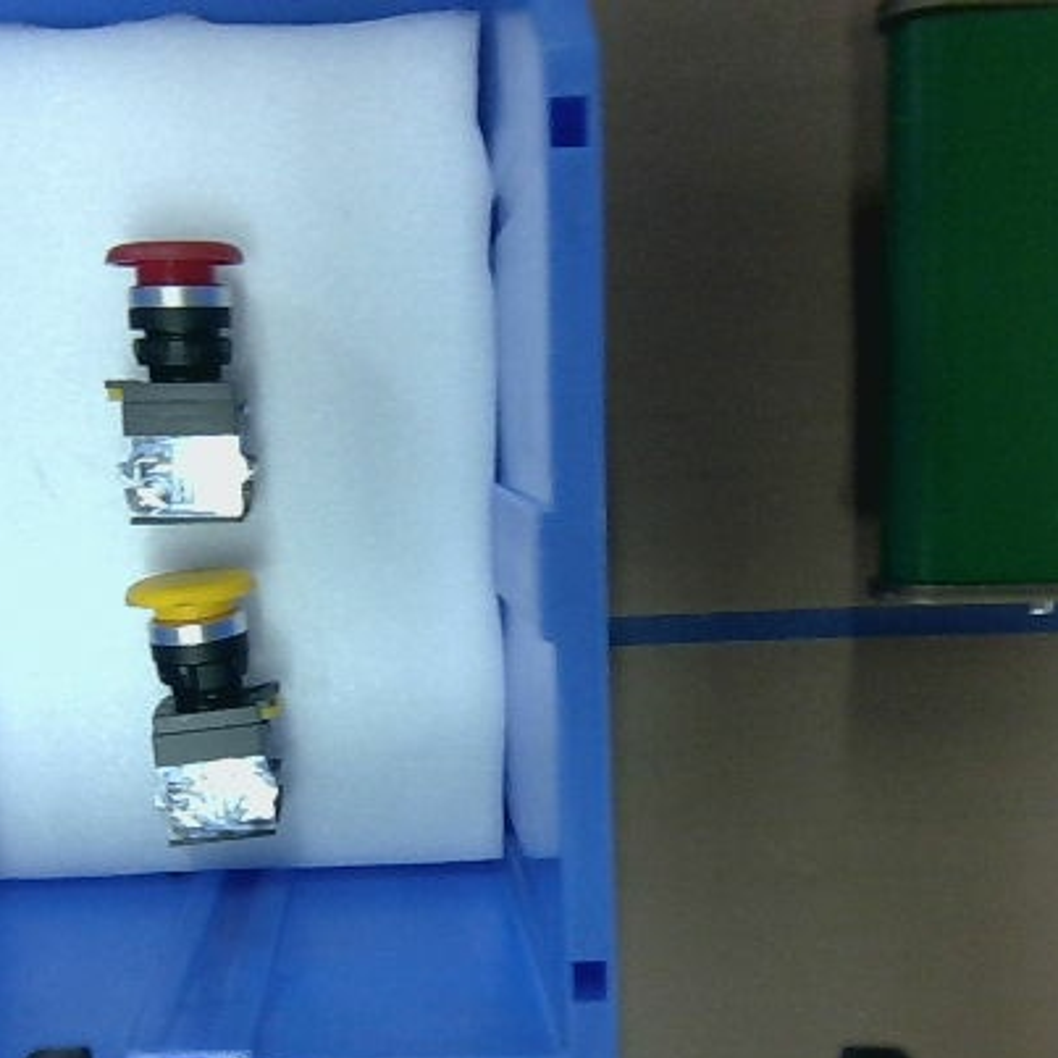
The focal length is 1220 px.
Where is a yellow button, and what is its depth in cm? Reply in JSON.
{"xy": [185, 597], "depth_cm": 34.7}
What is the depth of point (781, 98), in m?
0.382
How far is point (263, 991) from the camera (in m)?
0.322
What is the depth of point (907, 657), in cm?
41.2
